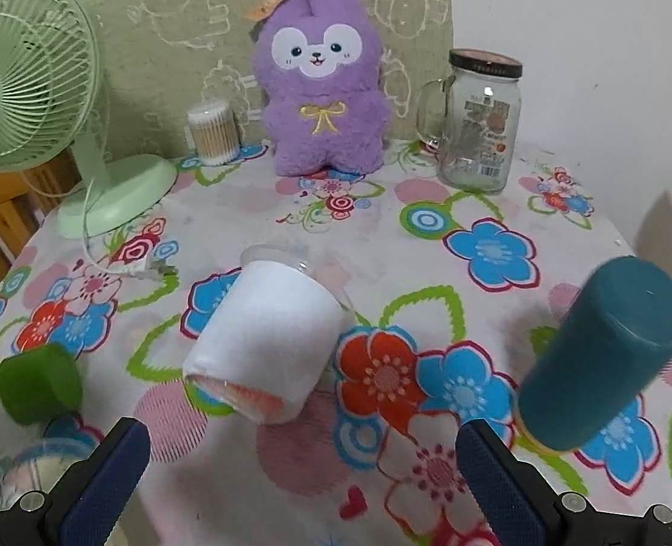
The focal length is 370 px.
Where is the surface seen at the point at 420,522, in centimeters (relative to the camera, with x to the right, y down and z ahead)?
(4.5, 12.1, 15.0)

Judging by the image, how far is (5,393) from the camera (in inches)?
6.24

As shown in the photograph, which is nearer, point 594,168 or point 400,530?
point 400,530

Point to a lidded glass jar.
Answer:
(478, 123)

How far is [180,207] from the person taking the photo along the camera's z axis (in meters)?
0.374

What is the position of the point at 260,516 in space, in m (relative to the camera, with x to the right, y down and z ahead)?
(-0.036, 0.122, 0.156)

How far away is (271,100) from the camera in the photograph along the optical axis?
36.7cm

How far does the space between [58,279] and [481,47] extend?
55.6cm

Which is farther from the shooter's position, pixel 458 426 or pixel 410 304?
pixel 410 304

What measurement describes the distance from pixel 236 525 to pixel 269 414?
2.48 inches

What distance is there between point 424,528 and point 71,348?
28.3cm

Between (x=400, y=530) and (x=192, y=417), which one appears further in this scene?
(x=192, y=417)

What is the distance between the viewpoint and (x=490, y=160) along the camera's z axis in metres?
0.329

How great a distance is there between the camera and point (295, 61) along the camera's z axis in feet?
1.085

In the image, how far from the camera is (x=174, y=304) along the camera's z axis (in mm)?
268

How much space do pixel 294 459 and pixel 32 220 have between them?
661 mm

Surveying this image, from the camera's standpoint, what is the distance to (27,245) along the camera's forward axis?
361 mm

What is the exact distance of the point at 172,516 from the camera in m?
0.153
